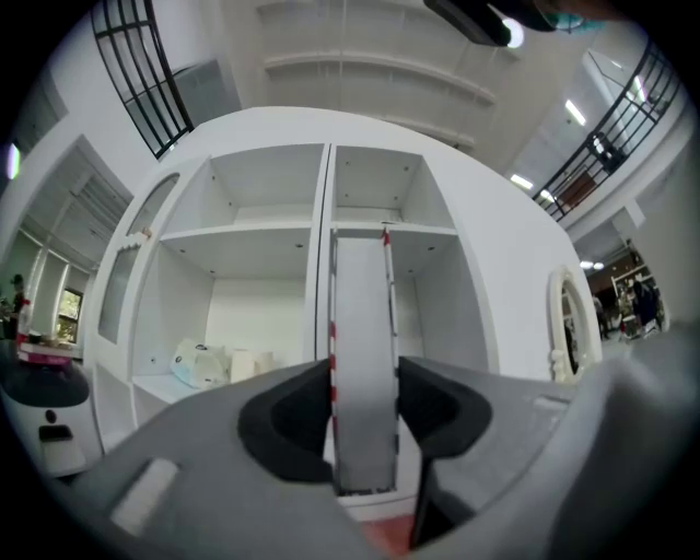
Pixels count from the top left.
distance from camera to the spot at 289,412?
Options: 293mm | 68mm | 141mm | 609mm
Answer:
68mm
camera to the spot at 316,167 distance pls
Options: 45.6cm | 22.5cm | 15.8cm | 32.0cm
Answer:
45.6cm
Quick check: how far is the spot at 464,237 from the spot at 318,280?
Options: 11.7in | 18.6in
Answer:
11.7in
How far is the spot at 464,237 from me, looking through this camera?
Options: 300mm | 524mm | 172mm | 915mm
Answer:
300mm
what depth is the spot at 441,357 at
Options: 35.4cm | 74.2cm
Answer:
35.4cm
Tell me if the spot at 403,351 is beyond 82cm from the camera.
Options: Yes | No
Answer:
No
